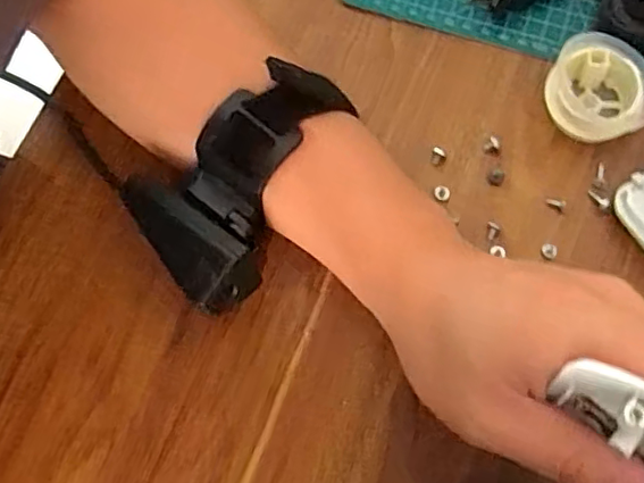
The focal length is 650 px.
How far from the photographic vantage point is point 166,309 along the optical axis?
32.2 centimetres

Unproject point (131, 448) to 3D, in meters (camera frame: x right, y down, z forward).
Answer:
(-0.084, 0.092, 0.308)

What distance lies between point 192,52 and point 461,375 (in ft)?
0.596

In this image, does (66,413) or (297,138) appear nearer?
(297,138)

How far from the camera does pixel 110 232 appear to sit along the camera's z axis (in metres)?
0.335

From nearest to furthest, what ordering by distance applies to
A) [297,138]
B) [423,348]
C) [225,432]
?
[423,348] < [297,138] < [225,432]

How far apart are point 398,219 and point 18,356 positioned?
19.2cm

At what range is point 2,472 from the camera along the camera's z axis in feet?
1.024

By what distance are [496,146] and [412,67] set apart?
62 mm

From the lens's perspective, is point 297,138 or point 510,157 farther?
point 510,157

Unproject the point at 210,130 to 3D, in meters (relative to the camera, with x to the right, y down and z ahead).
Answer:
(-0.046, -0.047, 0.280)

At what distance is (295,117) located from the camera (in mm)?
272

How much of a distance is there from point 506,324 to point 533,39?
0.618 feet

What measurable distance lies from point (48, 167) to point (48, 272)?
0.173 ft

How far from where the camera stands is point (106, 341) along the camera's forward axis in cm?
32.4

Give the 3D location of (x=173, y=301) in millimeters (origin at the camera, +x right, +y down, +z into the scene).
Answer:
(-69, 28, 322)

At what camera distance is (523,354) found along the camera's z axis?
0.652 feet

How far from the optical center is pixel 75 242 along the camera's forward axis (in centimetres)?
33.7

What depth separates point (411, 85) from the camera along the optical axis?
0.332 metres

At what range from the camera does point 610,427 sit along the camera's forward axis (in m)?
0.196

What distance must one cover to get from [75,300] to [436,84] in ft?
0.676

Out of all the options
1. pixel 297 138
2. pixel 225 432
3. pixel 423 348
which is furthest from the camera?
pixel 225 432
